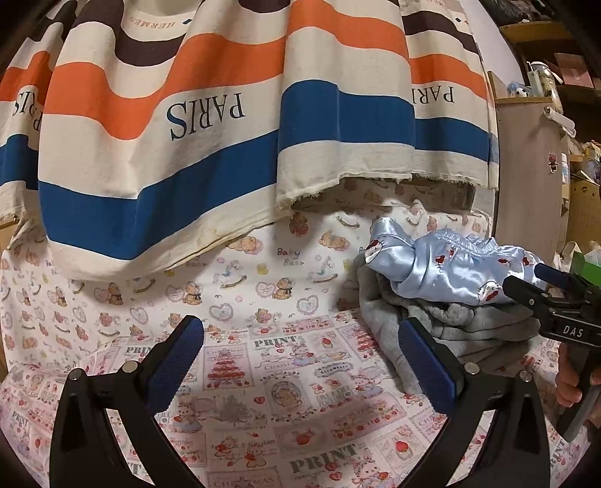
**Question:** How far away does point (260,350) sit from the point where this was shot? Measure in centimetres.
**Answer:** 25.3 centimetres

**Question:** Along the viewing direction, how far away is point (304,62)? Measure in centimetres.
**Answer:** 17.0 centimetres

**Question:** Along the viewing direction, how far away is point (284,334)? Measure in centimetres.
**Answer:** 28.5 centimetres

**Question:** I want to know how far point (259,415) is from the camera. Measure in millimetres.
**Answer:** 163 millimetres

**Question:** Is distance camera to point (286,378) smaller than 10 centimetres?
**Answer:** no

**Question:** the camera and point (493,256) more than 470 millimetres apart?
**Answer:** no

